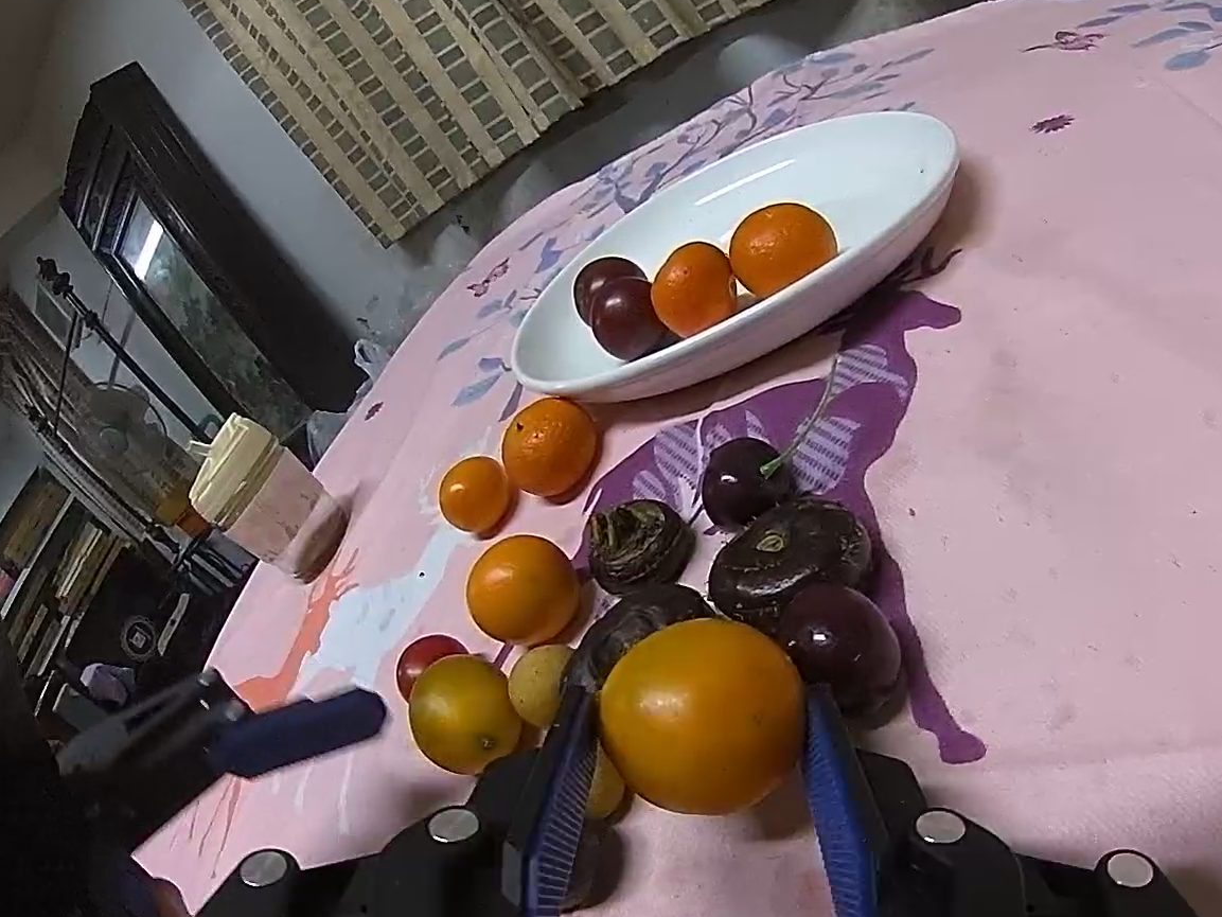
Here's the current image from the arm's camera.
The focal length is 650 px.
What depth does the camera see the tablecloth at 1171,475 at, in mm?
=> about 127 mm
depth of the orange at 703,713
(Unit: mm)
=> about 105 mm
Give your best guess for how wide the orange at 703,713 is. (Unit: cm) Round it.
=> about 4 cm
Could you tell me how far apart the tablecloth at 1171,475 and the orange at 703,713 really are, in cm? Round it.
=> about 12 cm
